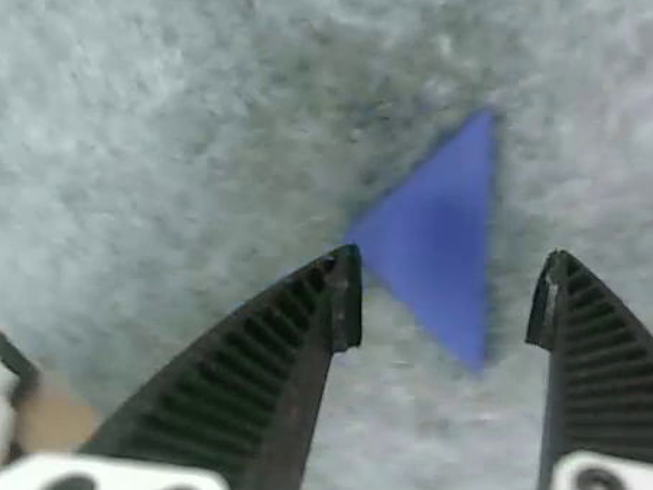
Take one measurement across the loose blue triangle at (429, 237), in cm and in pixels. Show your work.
Physical size ≈ 3.6 cm
Endpoints: (347, 235), (484, 240)
Size in pixels = √((484 - 347)² + (240 - 235)²) = 137 px
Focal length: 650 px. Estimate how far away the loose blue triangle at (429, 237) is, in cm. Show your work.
Distance = focal length × physical size / size in pixels = 650 × 3.6 / 137 = 17.1 cm
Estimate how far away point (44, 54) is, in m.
0.180
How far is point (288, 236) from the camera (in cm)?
17.8
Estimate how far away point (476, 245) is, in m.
0.169
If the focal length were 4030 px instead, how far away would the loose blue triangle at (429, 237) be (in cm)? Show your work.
Distance = focal length × physical size / size in pixels = 4030 × 3.6 / 137 = 105.9 cm
